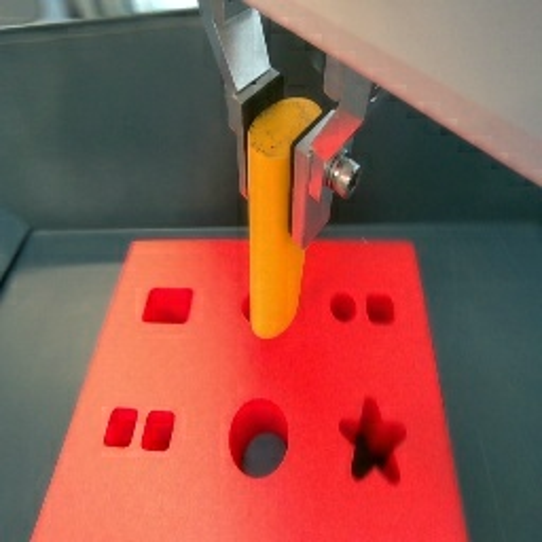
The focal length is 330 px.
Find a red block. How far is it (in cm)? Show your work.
Position in the image: (350, 390)
Opposite edges: (83, 390), (439, 390)
Span in pixels = 439 − 83 = 356 px
Real span ≈ 22.8 cm
Distance = focal length × real span / span in pixels = 330 × 22.8 / 356 = 21.1 cm
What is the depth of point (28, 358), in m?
0.29
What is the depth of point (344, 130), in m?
0.11
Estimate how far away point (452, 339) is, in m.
0.27
